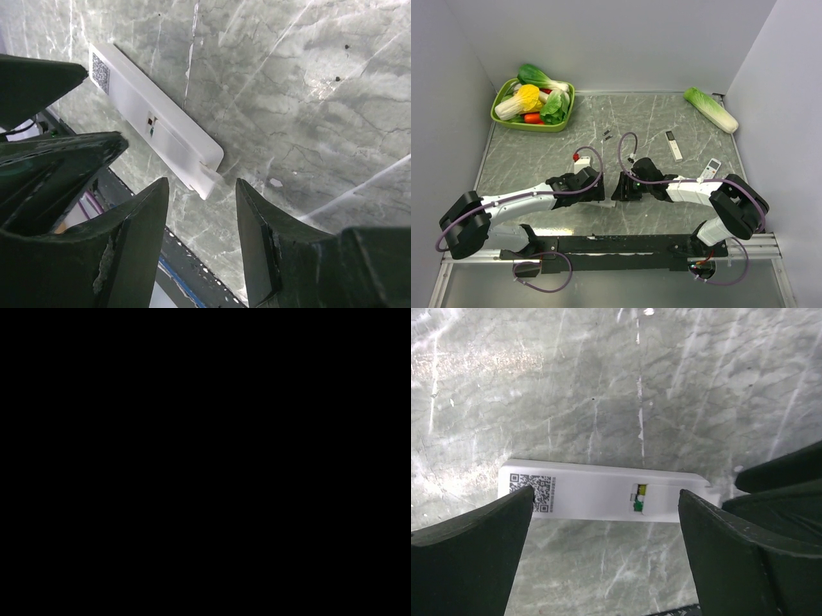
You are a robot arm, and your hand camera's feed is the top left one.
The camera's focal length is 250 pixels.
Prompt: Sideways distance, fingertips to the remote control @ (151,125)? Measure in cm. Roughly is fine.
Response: 4 centimetres left

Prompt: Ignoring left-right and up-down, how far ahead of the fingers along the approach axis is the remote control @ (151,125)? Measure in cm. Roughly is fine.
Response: Roughly 5 centimetres

